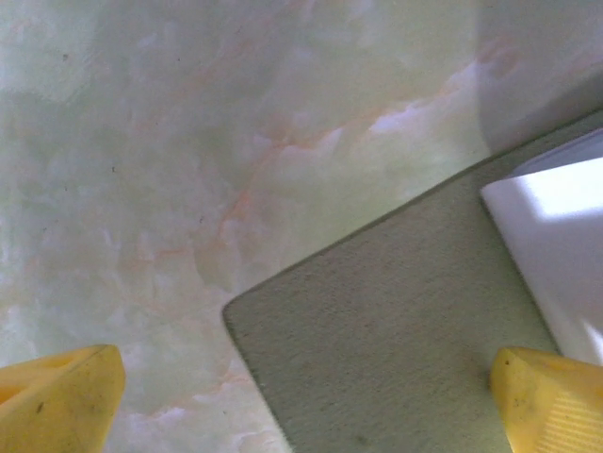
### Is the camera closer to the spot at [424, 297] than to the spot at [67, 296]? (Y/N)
Y

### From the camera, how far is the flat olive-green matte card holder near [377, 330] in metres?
Relative to the camera, the flat olive-green matte card holder near [377, 330] sits at a depth of 0.118 meters.

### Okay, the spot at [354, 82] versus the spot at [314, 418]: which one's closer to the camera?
Between the spot at [314, 418] and the spot at [354, 82], the nearer to the camera turns out to be the spot at [354, 82].

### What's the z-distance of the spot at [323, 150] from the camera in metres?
From the lens, the spot at [323, 150] is about 0.119 meters away.

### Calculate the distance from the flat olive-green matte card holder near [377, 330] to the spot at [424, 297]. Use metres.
Measured in 3D, the distance from the flat olive-green matte card holder near [377, 330] to the spot at [424, 297] is 0.019 meters.

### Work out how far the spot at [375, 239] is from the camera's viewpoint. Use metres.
The photo places the spot at [375, 239] at a depth of 0.117 meters.

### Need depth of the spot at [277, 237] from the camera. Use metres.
The spot at [277, 237] has a depth from the camera of 0.130 meters.

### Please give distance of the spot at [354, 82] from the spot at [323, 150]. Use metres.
The distance separating the spot at [354, 82] and the spot at [323, 150] is roughly 0.022 meters.

